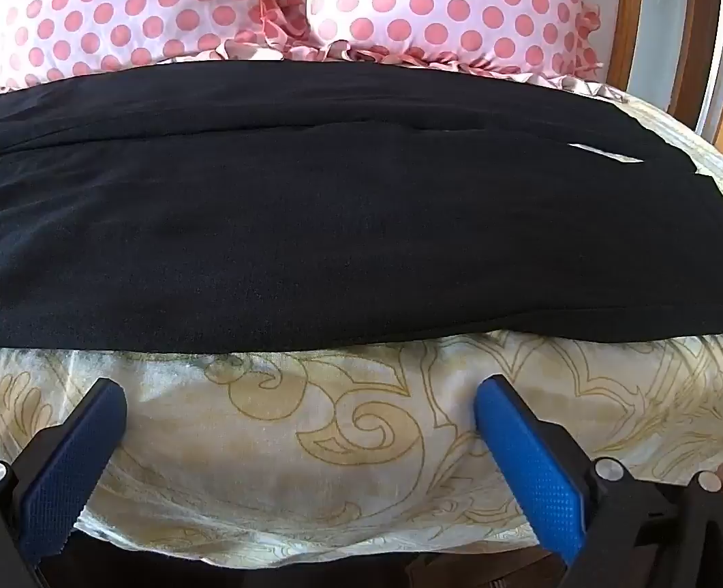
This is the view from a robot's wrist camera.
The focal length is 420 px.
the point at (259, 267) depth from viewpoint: 14 centimetres
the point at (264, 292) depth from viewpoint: 13 centimetres
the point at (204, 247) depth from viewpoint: 14 centimetres
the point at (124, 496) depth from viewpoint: 10 centimetres
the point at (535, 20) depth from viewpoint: 42 centimetres
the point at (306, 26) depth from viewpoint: 47 centimetres
